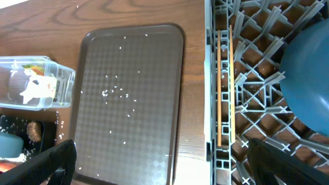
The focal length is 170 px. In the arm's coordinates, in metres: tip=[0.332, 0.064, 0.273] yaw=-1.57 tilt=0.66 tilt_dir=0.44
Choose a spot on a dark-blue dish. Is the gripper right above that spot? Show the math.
Dark-blue dish: pixel (308, 77)
Going straight down, the gripper lands at: (203, 127)
Offset right in the image ≈ 0.154 m
Offset up in the image ≈ 0.077 m
Image right, in the arm's axes = (cos(yaw), sin(yaw)) = (cos(-1.57), sin(-1.57)) = (0.001, -1.000)
Image up, in the arm's axes = (-sin(yaw), cos(yaw)) = (1.000, 0.001)
Move = offset right × image right + offset up × image up = 0.154 × (0.001, -1.000) + 0.077 × (1.000, 0.001) = (0.077, -0.154) m
New position = tip + move = (0.332, 0.064) + (0.077, -0.154) = (0.409, -0.090) m
Distance to move = √(0.077² + (-0.154)²) = 0.172 m
Lined up (within 0.02 m)? 0.172 ≥ 0.02, so no
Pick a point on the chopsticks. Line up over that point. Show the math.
Chopsticks: pixel (231, 87)
Going straight down, the gripper lands at: (203, 127)
Offset right in the image ≈ 0.059 m
Offset up in the image ≈ 0.080 m
Image right, in the arm's axes = (cos(yaw), sin(yaw)) = (cos(-1.57), sin(-1.57)) = (0.001, -1.000)
Image up, in the arm's axes = (-sin(yaw), cos(yaw)) = (1.000, 0.001)
Move = offset right × image right + offset up × image up = 0.059 × (0.001, -1.000) + 0.080 × (1.000, 0.001) = (0.080, -0.059) m
New position = tip + move = (0.332, 0.064) + (0.080, -0.059) = (0.412, 0.005) m
Distance to move = √(0.080² + (-0.059)²) = 0.099 m
Lined up before the move (within 0.02 m)? 0.099 ≥ 0.02, so no
